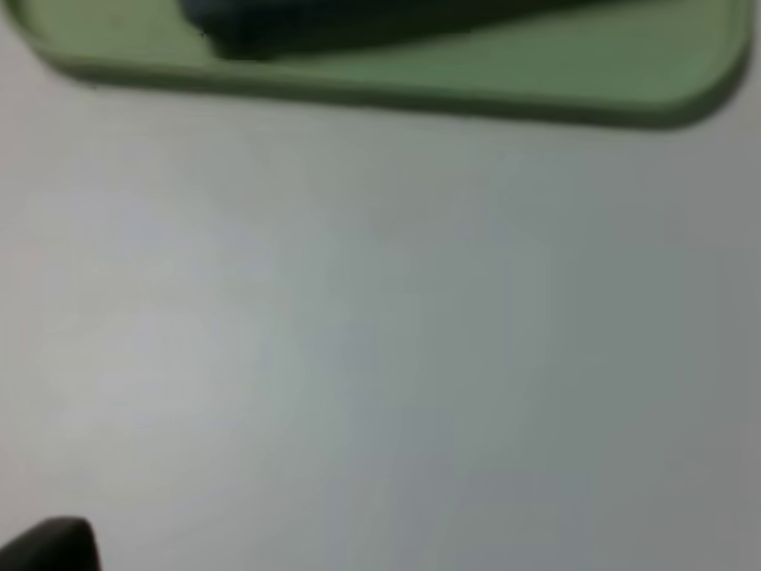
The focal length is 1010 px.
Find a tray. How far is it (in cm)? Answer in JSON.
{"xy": [631, 34], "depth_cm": 34.0}
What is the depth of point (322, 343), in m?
0.312
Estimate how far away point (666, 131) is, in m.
0.332
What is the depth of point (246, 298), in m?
0.319
